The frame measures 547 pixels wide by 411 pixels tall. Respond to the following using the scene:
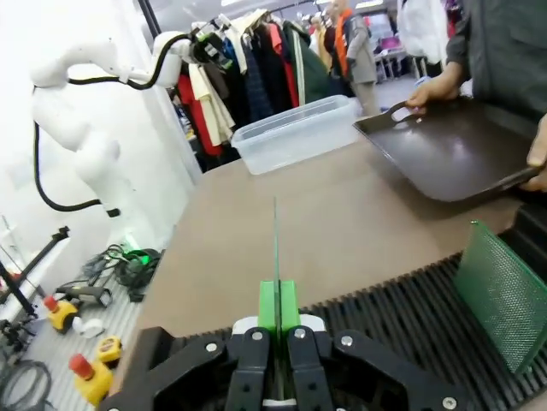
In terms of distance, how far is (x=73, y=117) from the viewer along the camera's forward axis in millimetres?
735

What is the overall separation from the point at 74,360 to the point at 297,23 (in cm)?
203.3

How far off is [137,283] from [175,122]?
167.7cm

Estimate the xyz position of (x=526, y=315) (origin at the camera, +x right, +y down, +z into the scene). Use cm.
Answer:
(17.5, 7.1, 15.2)

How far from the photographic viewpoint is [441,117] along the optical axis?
22.33 inches

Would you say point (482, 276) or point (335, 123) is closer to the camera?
point (482, 276)

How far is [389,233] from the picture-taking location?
39.7 centimetres

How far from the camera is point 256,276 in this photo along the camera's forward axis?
0.416 metres

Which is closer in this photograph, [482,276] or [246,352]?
[246,352]

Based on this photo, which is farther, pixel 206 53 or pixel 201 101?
pixel 201 101

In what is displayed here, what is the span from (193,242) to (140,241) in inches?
16.16

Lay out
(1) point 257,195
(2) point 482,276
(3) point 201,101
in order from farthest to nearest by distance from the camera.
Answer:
(3) point 201,101 > (1) point 257,195 > (2) point 482,276

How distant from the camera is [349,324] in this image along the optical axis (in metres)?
0.266

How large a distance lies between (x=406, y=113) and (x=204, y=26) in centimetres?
58.8

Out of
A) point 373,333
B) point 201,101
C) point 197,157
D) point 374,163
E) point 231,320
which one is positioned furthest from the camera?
point 197,157

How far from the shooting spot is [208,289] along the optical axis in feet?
1.387

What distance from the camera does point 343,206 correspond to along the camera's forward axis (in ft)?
1.651

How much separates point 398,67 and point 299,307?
26.968 feet

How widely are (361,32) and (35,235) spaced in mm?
3280

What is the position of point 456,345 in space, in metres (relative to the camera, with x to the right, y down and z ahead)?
(0.148, 0.107, 0.203)

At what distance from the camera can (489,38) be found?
0.394 meters

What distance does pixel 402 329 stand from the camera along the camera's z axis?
24.3 centimetres

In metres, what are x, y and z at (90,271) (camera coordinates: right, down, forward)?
(-0.612, 0.197, 0.890)
